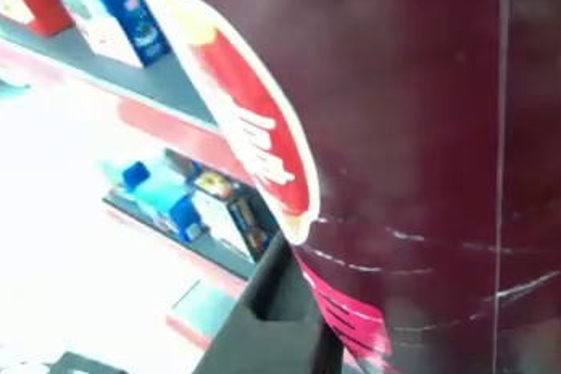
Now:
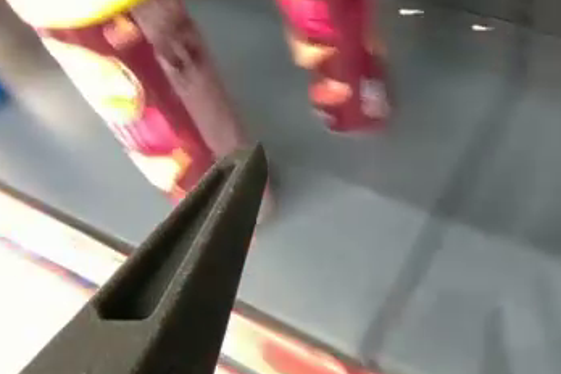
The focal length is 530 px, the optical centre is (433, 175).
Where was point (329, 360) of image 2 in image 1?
hidden
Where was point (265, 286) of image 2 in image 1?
hidden
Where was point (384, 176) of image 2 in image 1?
hidden
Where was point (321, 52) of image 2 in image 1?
out of view
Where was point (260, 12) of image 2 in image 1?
out of view
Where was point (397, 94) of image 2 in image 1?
hidden
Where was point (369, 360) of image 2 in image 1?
hidden
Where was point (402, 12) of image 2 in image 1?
out of view
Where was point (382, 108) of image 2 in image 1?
hidden
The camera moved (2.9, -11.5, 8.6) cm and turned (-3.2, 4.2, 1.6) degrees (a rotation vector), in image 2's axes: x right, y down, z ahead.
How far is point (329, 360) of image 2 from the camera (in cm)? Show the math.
Match in image 1: hidden, so can't triangulate
Estimated depth ≈ 34.8 cm
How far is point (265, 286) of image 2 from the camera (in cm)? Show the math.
Match in image 1: hidden, so can't triangulate
Estimated depth ≈ 38.4 cm
